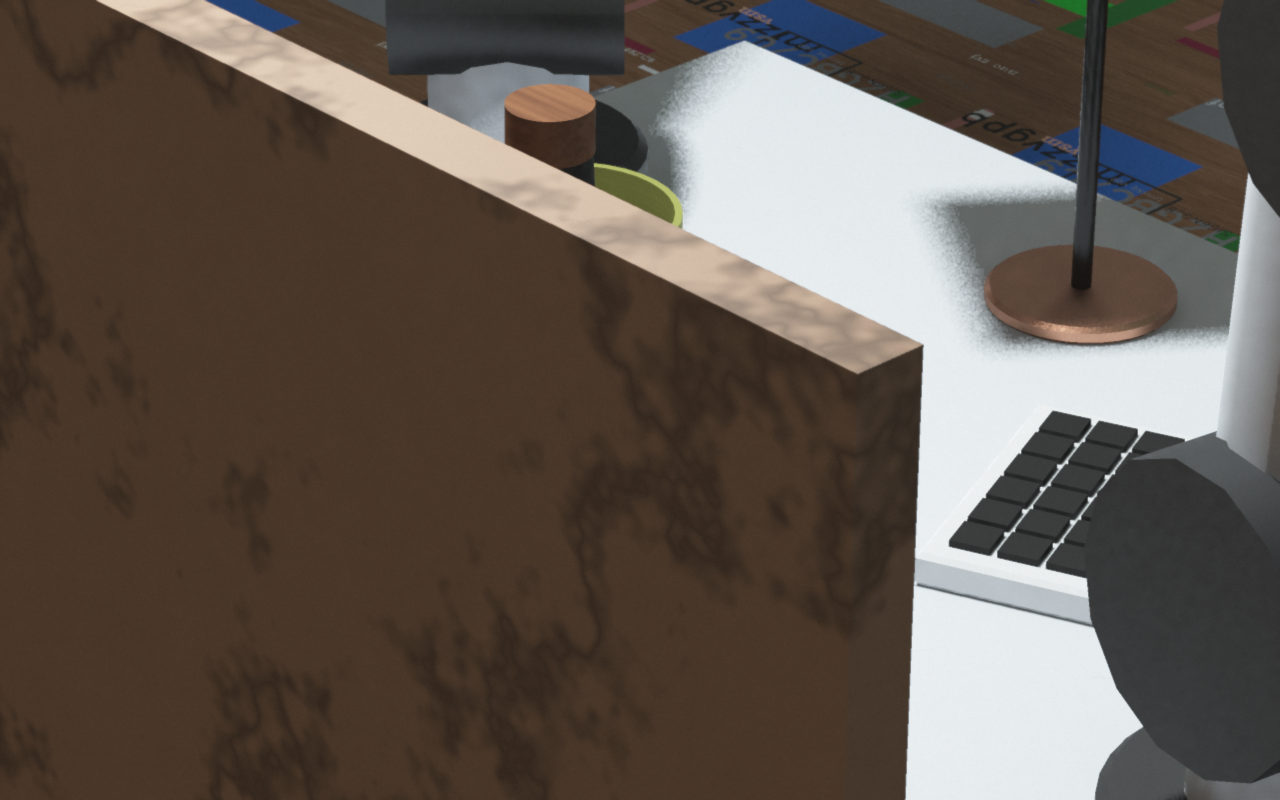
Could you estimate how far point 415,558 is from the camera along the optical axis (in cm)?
107.6

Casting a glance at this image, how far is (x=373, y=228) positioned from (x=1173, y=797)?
49.3 cm

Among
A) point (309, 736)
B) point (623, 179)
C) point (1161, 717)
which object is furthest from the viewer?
point (623, 179)

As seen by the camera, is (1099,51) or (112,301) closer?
(112,301)

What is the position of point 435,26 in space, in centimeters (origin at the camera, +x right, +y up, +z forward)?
(-8.4, 15.4, 181.3)

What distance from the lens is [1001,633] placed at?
5.241ft

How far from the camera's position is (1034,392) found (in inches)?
69.30

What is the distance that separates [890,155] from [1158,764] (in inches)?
21.72

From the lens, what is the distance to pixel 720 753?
39.68 inches

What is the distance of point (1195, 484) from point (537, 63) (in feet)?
1.809

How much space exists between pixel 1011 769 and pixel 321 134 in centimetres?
54.8

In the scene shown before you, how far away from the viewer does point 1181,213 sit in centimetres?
364.1

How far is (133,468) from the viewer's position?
3.810 feet

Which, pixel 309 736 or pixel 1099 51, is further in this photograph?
pixel 1099 51

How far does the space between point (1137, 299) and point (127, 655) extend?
0.717 m

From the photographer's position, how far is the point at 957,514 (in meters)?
1.645

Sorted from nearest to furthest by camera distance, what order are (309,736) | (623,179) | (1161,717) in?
(309,736) < (1161,717) < (623,179)

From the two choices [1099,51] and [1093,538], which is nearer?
[1093,538]

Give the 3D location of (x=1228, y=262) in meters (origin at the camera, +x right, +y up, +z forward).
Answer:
(0.249, 0.058, 1.864)

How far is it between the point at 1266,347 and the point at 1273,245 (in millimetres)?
34

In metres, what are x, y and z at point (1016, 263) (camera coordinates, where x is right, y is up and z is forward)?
(0.158, 0.057, 1.844)

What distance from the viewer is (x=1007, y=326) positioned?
5.941 feet

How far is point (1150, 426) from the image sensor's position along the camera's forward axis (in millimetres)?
1736
